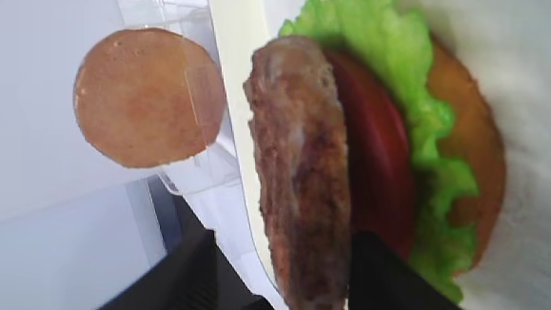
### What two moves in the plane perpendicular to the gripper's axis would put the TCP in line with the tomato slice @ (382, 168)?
1.0in right and 0.8in up

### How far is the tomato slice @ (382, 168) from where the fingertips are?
1.3in

